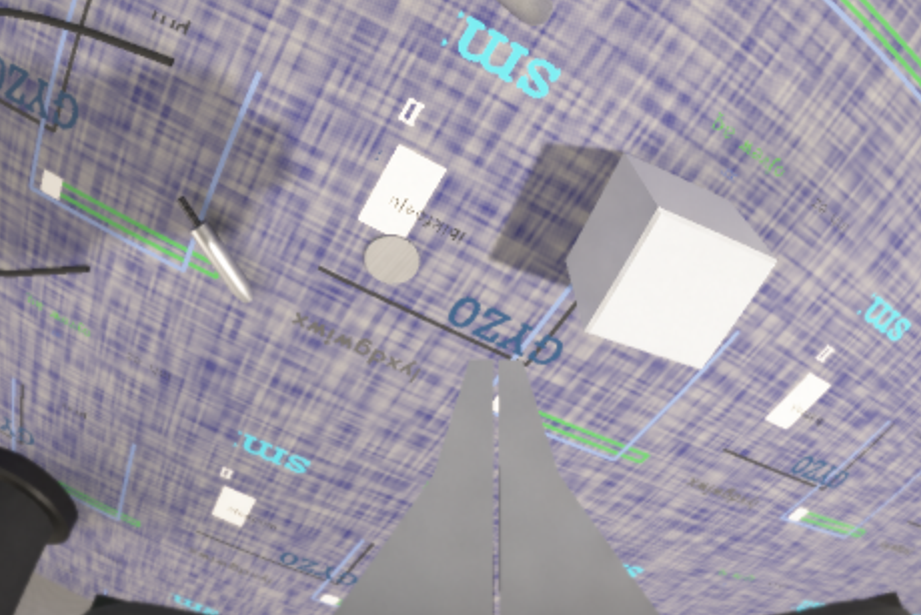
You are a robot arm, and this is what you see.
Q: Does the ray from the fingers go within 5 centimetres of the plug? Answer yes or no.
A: no
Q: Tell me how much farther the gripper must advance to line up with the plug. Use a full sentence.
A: The plug lies ahead of the gripper tips, along the gripper axis, by 10.6 centimetres.
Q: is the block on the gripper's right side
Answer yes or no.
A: yes
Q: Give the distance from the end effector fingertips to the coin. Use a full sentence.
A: The gap between the jaw tips and the coin is about 12.7 centimetres.
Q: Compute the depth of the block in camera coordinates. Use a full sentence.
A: From the viewpoint of this photo, the block is 19.6 centimetres away.
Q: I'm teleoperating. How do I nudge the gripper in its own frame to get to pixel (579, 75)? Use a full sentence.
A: The move that takes the tool tip to pixel (579, 75), in its own frame, is 3.1 centimetres right, 4.0 centimetres up and 11.9 centimetres forward.
